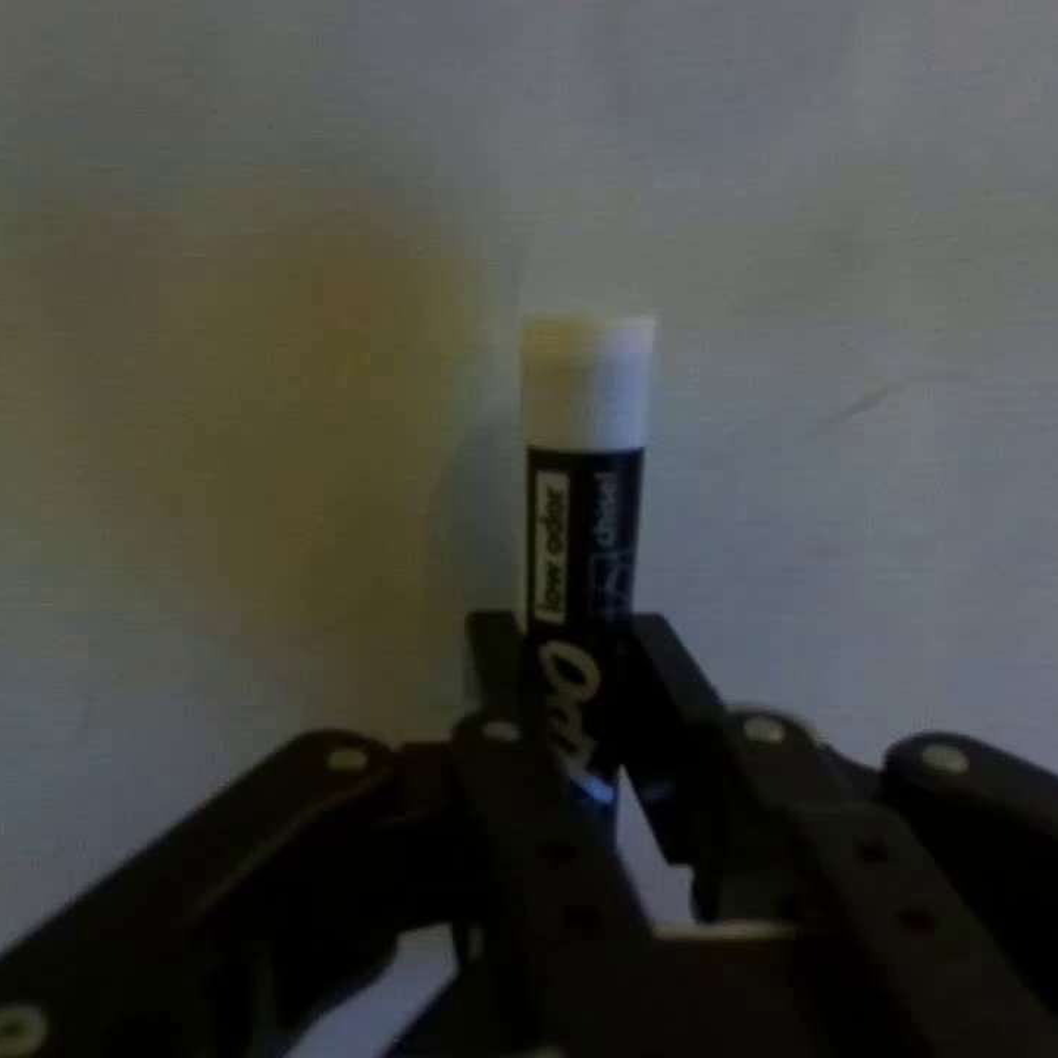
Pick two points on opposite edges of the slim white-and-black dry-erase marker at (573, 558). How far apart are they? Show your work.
Real span: about 1.6 cm
Edge pixels: (524, 554), (635, 563)
Apparent span = sqrt((635 - 524)^2 + (563 - 554)^2) = 111 px
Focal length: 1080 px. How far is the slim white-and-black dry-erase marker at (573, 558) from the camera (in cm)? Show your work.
Depth = focal length * real span / apparent span = 1080 * 1.6 / 111 = 15.6 cm
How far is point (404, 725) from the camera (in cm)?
18.9
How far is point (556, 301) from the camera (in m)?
0.172
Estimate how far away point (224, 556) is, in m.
0.182
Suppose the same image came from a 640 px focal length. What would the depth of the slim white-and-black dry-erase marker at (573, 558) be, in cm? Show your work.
Depth = focal length * real span / apparent span = 640 * 1.6 / 111 = 9.2 cm
